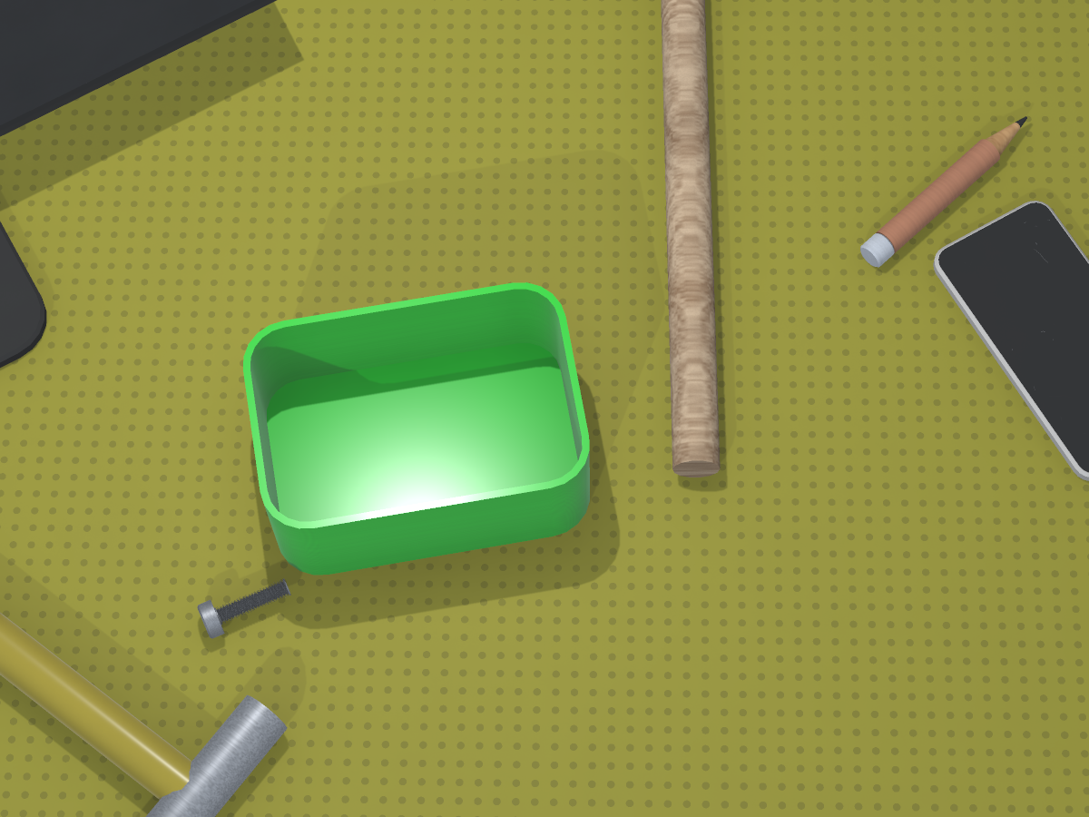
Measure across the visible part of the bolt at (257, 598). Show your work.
Actual size ≈ 4.7 cm
Opposite edges: (203, 622), (287, 586)
Size in pixels = sqrt((287 - 203)^2 + (622 - 586)^2) = 91 px
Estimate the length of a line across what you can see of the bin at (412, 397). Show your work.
Actual size ≈ 13.3 cm
Opposite edges: (397, 302), (439, 555)
Size in pixels = sqrt((439 - 397)^2 + (555 - 302)^2) = 256 px
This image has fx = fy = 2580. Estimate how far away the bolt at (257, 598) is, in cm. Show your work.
Distance from the camera = focal length * actual size / size in pixels = 2580 * 4.7 / 91 = 133.3 cm
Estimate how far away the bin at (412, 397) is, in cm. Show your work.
Distance from the camera = focal length * actual size / size in pixels = 2580 * 13.3 / 256 = 134.0 cm
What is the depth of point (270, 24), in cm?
147.9
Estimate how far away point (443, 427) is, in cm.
137.8
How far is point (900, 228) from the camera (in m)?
1.404
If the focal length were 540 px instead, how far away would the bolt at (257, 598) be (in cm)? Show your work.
Distance from the camera = focal length * actual size / size in pixels = 540 * 4.7 / 91 = 27.9 cm
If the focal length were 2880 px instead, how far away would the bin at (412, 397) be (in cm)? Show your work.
Distance from the camera = focal length * actual size / size in pixels = 2880 * 13.3 / 256 = 149.6 cm
